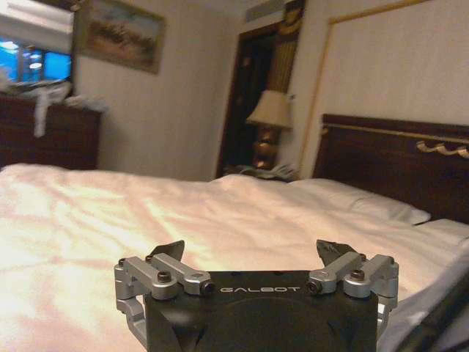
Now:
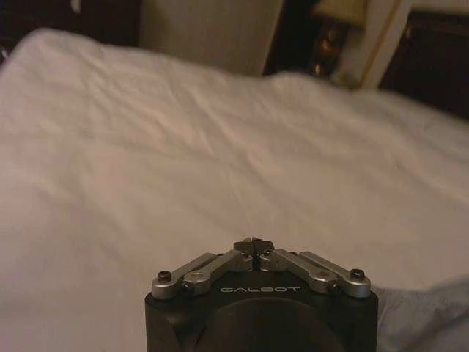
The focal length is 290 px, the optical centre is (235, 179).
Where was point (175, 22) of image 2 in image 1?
[132, 135]
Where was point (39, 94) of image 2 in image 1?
[12, 228]
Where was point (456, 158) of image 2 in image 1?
[367, 231]
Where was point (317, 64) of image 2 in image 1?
[260, 161]
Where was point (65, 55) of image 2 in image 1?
[33, 186]
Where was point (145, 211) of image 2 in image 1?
[106, 317]
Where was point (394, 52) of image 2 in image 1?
[318, 146]
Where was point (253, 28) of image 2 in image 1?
[203, 133]
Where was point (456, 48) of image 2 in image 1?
[361, 140]
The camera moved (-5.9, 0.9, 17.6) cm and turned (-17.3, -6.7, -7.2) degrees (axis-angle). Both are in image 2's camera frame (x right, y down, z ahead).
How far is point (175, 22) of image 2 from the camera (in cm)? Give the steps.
Same point in image 1: (132, 135)
Lens distortion: small
Without the rotation = (132, 135) rotated by (17.3, 6.7, 7.2) degrees = (173, 30)
Disparity in y = 30 − 22 = 8 px, too small to triangulate
Depth ≈ 303.7 cm
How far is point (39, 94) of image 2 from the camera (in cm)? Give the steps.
Same point in image 1: (12, 228)
Lens distortion: small
Without the rotation = (12, 228) rotated by (17.3, 6.7, 7.2) degrees = (61, 115)
Disparity in x = 61 − 39 = 22 px
Pixels from centre = 61 − 235 = -174 px
Depth = (focal length × move right − pixels from centre × move ahead) ÷ disparity = (290 × (-5.9) − (-174) × 17.6) ÷ 22 = (-1711 − (-3062.4)) ÷ 22 = 1351.4 ÷ 22 = 61.4 cm
